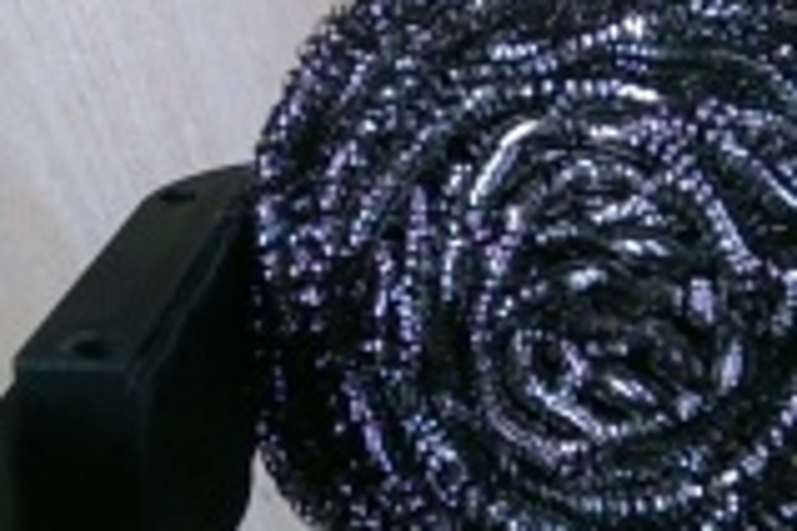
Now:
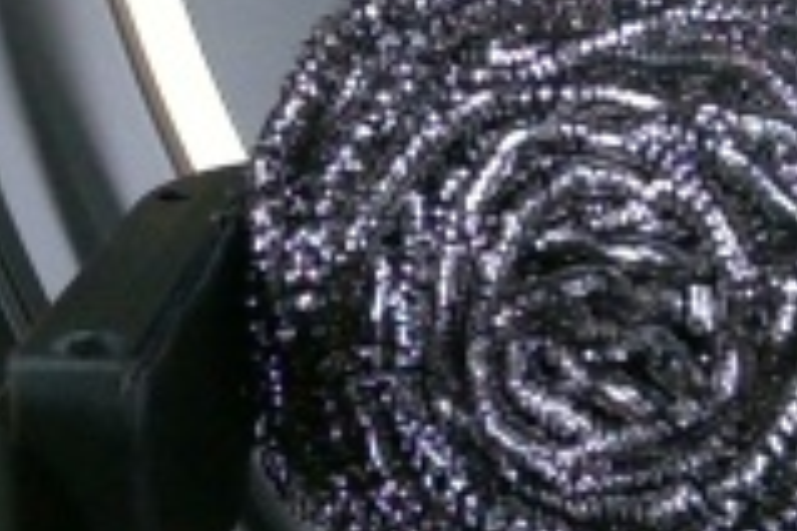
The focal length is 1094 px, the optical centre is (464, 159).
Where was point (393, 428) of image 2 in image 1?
moved
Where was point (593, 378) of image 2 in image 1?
moved
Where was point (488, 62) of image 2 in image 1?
moved
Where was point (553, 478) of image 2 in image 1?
moved
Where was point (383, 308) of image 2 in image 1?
moved
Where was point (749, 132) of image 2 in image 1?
moved
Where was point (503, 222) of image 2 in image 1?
moved
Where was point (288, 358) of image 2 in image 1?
on the gripper
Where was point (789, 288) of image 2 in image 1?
moved
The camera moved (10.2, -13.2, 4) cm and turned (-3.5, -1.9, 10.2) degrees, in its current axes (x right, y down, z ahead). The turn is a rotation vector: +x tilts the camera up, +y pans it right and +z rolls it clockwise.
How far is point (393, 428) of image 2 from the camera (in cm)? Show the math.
Match in image 1: it moved, so can't triangulate
Depth by eye ≈ 7.0 cm
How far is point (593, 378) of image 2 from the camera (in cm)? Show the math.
Match in image 1: it moved, so can't triangulate
Depth by eye ≈ 6.8 cm
